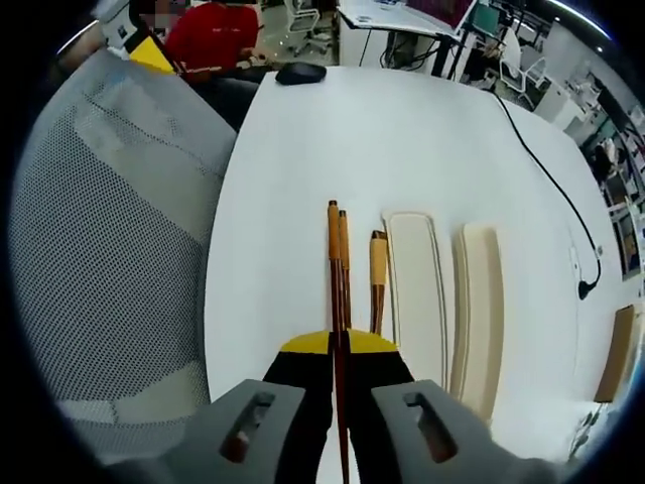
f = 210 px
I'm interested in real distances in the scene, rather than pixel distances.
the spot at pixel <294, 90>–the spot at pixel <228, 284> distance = 34.6 cm
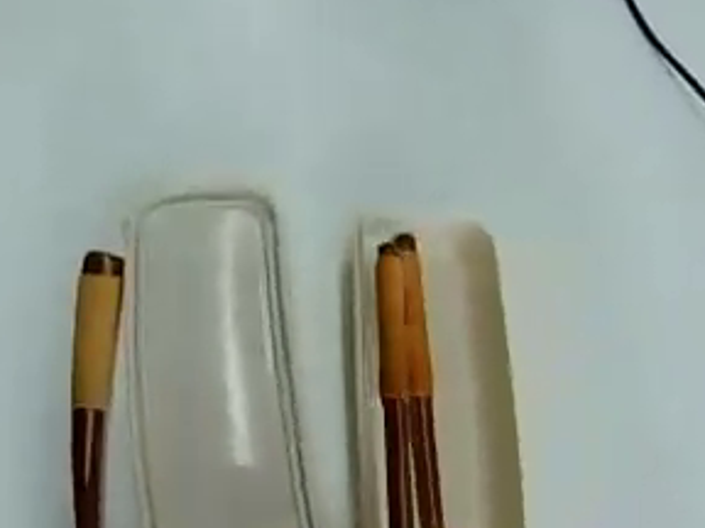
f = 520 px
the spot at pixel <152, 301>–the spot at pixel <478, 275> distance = 11.5 cm
